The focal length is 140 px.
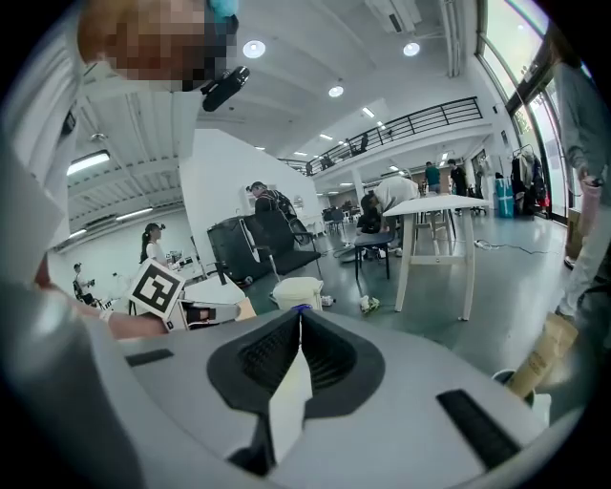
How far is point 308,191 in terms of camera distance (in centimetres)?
484.3

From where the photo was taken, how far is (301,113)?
189.52 inches

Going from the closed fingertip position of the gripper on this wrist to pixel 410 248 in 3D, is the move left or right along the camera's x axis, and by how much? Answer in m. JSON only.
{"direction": "right", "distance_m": 0.645}

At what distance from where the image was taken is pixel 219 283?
103.1cm

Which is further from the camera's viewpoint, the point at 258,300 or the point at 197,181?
the point at 197,181

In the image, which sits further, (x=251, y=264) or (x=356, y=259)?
(x=251, y=264)

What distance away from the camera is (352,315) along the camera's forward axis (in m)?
1.011

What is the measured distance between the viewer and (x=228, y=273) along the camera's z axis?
2087 millimetres

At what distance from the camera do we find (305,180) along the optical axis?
15.736 feet

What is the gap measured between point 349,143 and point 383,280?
19.451ft

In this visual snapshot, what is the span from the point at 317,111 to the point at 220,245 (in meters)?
6.218

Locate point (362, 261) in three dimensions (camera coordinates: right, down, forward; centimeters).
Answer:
(82.1, 29.4, 197.9)

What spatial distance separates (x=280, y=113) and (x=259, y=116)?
883 mm

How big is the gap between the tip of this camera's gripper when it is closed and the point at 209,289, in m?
1.133

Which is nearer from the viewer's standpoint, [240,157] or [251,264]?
[251,264]

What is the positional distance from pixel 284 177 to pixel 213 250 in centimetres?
300.3

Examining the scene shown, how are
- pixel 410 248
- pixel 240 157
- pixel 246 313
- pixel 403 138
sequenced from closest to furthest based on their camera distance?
pixel 246 313 → pixel 410 248 → pixel 240 157 → pixel 403 138

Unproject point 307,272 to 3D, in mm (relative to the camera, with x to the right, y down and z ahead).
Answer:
(42, 474, 2107)

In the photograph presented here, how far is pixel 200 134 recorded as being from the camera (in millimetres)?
2355

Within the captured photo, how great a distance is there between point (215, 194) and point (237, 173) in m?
0.852

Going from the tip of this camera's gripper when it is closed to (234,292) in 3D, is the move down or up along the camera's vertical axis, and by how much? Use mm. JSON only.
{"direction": "down", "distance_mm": 269}

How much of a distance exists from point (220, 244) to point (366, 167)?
5.791m

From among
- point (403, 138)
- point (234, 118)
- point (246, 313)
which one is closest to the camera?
point (246, 313)

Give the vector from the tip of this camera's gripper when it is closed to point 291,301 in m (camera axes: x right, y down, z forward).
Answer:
(-0.072, 0.307, 0.709)

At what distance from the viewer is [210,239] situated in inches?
84.45

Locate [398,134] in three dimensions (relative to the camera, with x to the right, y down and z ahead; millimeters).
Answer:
(3165, -3609, 3717)

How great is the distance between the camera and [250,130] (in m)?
5.346
